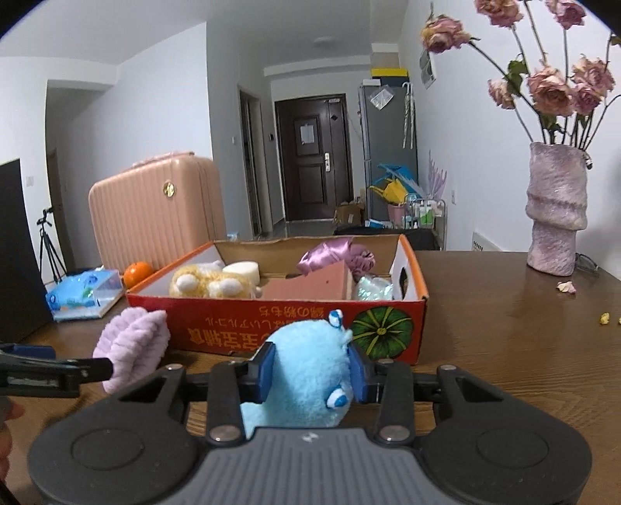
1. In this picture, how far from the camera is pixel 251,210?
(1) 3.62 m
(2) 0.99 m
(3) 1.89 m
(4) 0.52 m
1
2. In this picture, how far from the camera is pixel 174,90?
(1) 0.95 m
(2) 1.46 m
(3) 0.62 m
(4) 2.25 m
4
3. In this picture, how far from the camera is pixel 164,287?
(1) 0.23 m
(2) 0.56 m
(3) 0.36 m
3
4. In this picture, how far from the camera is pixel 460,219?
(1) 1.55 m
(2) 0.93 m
1
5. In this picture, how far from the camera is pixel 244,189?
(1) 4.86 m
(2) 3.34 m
2
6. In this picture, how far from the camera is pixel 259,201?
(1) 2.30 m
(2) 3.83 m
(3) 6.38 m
2
